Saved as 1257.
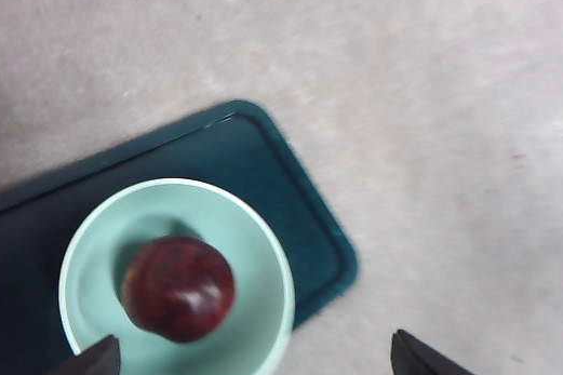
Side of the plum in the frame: left.
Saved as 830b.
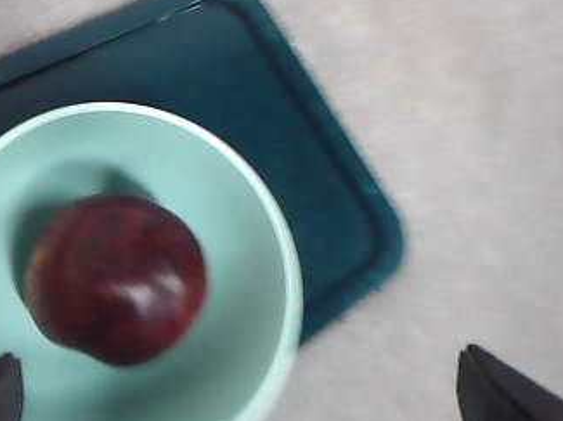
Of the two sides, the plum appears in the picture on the left.
